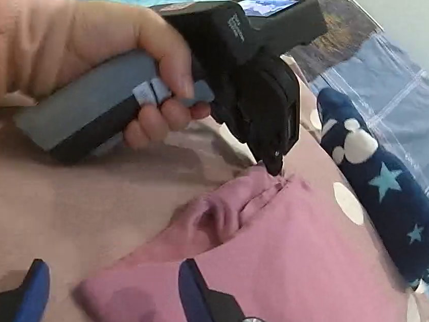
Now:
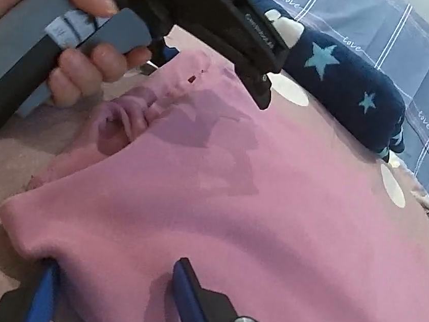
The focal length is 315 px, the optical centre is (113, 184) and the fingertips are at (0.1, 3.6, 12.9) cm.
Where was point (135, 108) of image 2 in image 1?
[231, 209]
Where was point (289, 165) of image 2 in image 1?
[330, 281]
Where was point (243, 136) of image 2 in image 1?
[301, 249]
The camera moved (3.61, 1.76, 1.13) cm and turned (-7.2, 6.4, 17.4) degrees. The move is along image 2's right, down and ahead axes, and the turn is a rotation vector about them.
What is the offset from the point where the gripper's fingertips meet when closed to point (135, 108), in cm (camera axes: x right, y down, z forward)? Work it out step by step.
Match in image 1: (231, 209)
Lens distortion: too large to triangulate
Estimated depth: about 17.9 cm
Right of the camera = (x - centre x) * depth / focal length = (135 - 113) * 17.9 / 315 = 1.3 cm
Down from the camera = (y - centre y) * depth / focal length = (108 - 184) * 17.9 / 315 = -4.3 cm
Offset = (right, down, depth) - fingertips = (1.3, -4.3, 17.9) - (0.1, 3.6, 12.9) = (1.2, -7.9, 5.0) cm
Would closing now pinch that exact spot? no
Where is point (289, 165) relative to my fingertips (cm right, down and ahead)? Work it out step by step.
Match in image 1: (330, 281)
Lens distortion: too large to triangulate
Estimated depth: about 20.7 cm
Right of the camera: about 13.0 cm
Down from the camera: about -1.4 cm
Offset = (right, down, depth) - fingertips = (13.0, -1.4, 20.7) - (0.1, 3.6, 12.9) = (12.9, -5.0, 7.8) cm
Would closing now pinch that exact spot? no
